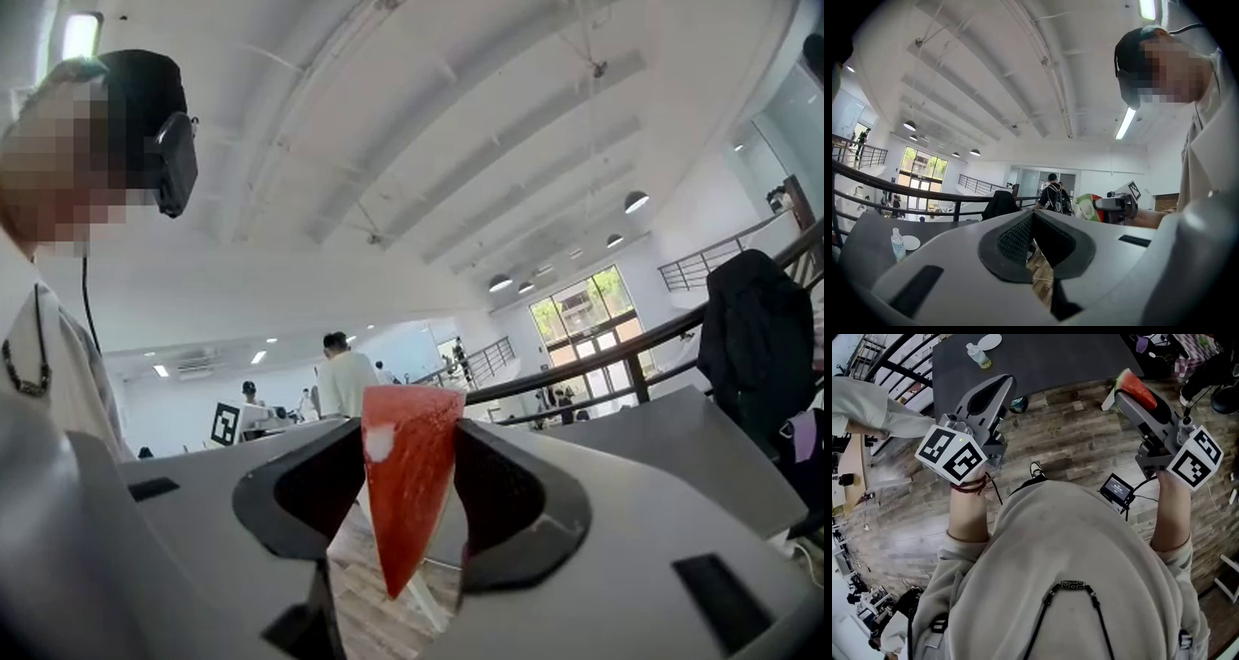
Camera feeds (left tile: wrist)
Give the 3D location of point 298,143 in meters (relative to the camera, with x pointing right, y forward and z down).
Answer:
(-1.081, 1.631, -1.754)

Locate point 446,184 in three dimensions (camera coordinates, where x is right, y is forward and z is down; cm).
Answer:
(48.8, 277.8, -199.4)

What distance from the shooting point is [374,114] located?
163.4 cm

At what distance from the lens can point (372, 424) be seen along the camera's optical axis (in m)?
0.091

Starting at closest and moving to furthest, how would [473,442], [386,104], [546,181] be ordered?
1. [473,442]
2. [386,104]
3. [546,181]

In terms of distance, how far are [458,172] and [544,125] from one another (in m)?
1.287

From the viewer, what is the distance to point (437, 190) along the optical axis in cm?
286.2

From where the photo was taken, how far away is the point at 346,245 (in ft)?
10.599

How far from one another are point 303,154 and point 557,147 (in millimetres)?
3420

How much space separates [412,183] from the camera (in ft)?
8.651

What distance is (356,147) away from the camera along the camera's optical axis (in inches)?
75.63

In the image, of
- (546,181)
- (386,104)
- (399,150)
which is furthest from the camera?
(546,181)

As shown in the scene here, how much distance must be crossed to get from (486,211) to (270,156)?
3313mm

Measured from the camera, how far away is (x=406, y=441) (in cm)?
9.0

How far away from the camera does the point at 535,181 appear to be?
3011mm

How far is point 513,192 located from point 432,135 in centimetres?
191.1

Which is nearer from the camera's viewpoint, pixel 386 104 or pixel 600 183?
pixel 386 104

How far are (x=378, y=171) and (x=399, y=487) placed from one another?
2.799m

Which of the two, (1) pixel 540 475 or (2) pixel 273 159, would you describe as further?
(2) pixel 273 159

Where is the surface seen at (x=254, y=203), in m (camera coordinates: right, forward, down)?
(-1.714, 1.952, -1.345)

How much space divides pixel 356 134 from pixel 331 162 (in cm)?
39.4

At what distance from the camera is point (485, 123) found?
6.547 feet

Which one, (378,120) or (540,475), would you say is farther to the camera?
(378,120)
